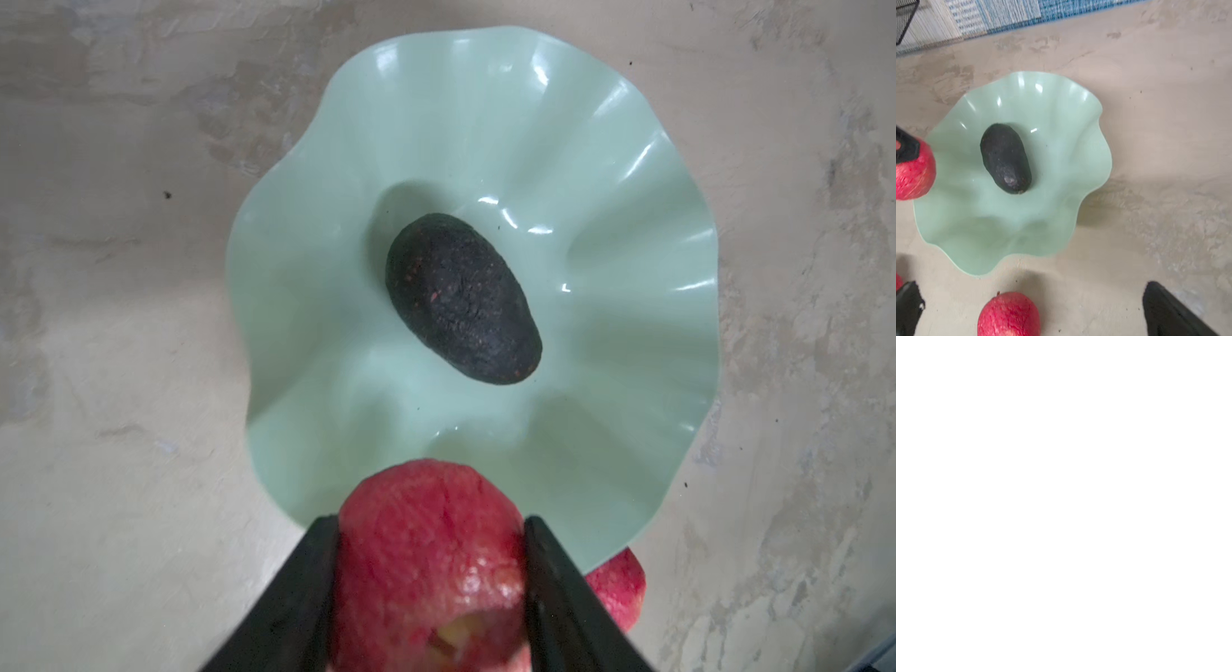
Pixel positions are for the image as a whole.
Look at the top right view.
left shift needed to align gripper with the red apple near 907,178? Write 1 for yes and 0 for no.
1
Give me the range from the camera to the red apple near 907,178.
about 0.194 metres
